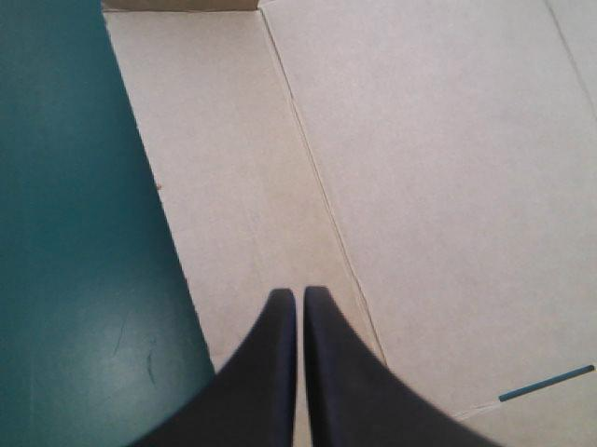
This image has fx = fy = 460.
(1) Estimate the camera's range to the spot at pixel (44,168).
Solution: 29.6 cm
(2) Tell me the distance between the camera and the spot at pixel (112,334).
Solution: 28.4 cm
(3) What's the z-distance of the spot at pixel (416,58) from the camera?
Solution: 29.9 cm
(4) How far does the spot at pixel (44,168) sit from the spot at pixel (578,52)?
Solution: 34.7 cm
(5) From this vantage point, how far off is the spot at pixel (562,274)?
Solution: 27.9 cm
(6) How far away from the viewer does the spot at pixel (287,78) sit?
Solution: 29.6 cm
(7) Depth reading at the spot at pixel (578,52)?
Solution: 29.5 cm
(8) From this vantage point, how far off is the spot at pixel (460,304)?
Solution: 28.0 cm
